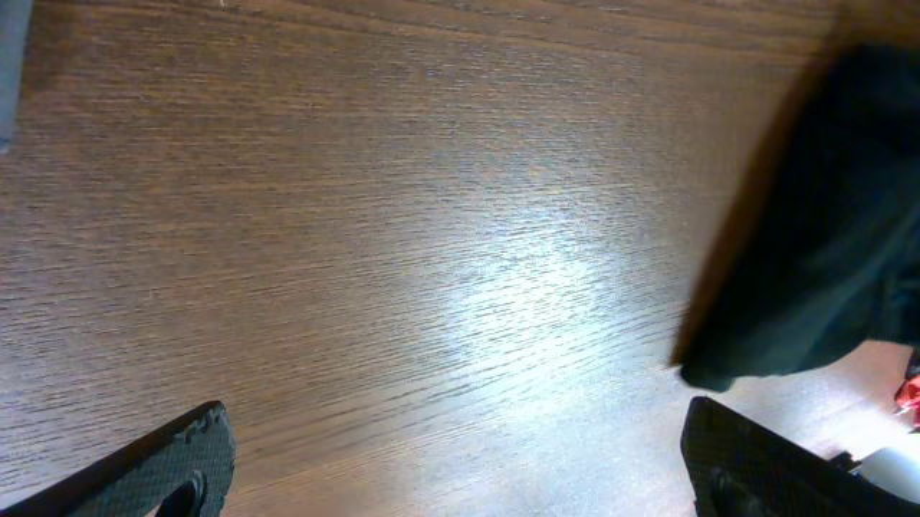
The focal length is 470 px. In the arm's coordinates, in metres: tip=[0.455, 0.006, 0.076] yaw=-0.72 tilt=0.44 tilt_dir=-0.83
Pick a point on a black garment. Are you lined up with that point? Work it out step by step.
Black garment: at (820, 293)
Where the gripper would land: (355, 247)
Error right in the picture ~ 0.260 m
Error up in the picture ~ -0.071 m
Picture right, in the arm's axes = (cos(yaw), sin(yaw)) = (cos(-0.72), sin(-0.72)) = (0.752, -0.659)
Picture up, in the arm's axes = (-sin(yaw), cos(yaw)) = (0.659, 0.752)
Move = error right * picture right + error up * picture up = 0.260 * (0.752, -0.659) + (-0.071) * (0.659, 0.752) = (0.149, -0.225) m
Target = tip + move = (0.455, 0.006) + (0.149, -0.225) = (0.604, -0.219) m
Length of the move = sqrt(0.149**2 + (-0.225)**2) = 0.270 m
Lined up (within 0.02 m)? 0.270 >= 0.02, so no
